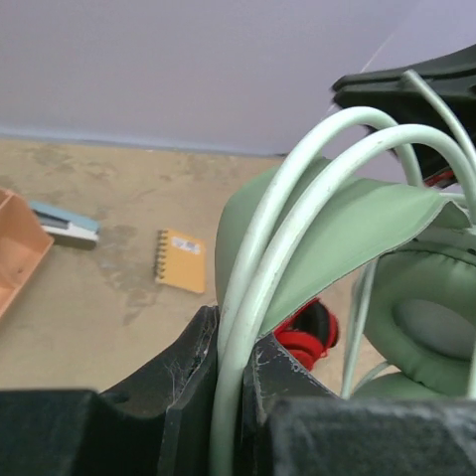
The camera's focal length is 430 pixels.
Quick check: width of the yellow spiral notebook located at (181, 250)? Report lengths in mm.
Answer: About 84 mm
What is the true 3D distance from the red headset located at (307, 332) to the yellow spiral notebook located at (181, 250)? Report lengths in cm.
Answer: About 24.3 cm
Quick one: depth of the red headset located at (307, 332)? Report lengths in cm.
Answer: About 67.9 cm
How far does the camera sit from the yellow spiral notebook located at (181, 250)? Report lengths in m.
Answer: About 0.704 m
